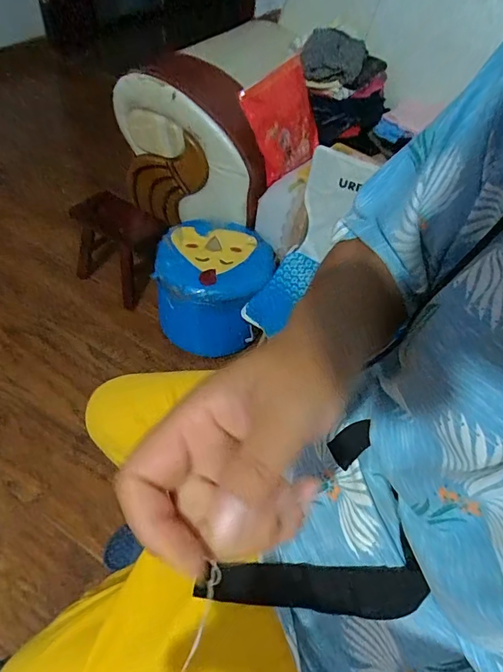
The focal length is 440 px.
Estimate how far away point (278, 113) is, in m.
1.058
